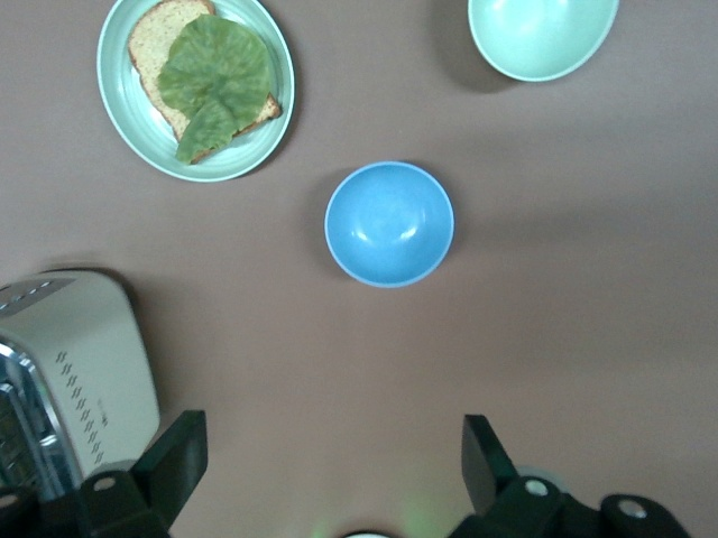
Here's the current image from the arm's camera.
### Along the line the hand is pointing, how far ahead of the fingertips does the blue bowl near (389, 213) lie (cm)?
34.7 centimetres from the fingertips.

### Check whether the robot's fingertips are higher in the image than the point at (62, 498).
Yes.

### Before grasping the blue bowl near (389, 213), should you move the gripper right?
yes

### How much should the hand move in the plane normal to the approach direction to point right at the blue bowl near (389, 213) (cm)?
Move the gripper 4.1 centimetres to the right and 10.2 centimetres up.

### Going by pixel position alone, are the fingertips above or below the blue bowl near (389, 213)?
In the image, the fingertips are below the blue bowl near (389, 213).

